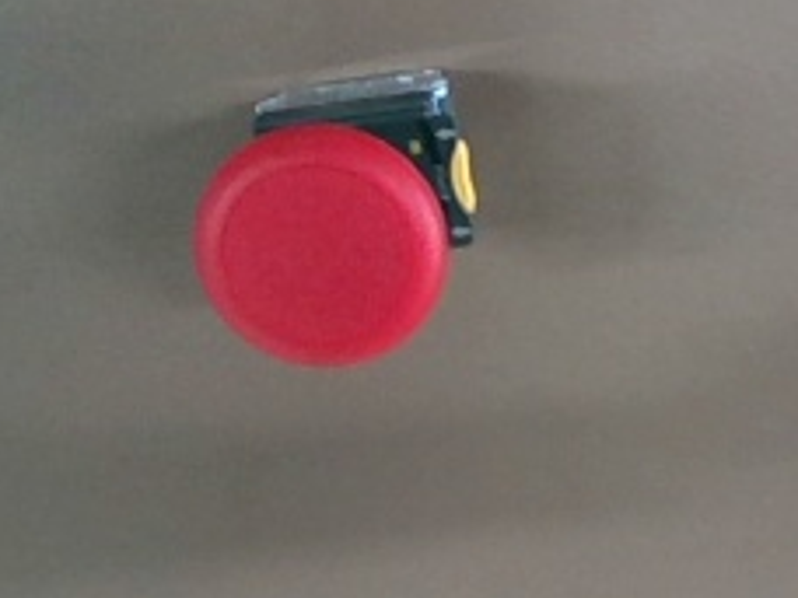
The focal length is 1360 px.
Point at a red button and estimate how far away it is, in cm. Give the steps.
Pixel: (320, 232)
Edge pixels: (234, 157), (412, 335)
Size in pixels = sqrt((412 - 234)^2 + (335 - 157)^2) = 252 px
Real size: about 3.8 cm
Depth = focal length * real size / size in pixels = 1360 * 3.8 / 252 = 20.5 cm
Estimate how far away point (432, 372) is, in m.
0.295
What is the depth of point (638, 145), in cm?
28.1
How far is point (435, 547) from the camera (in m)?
0.308
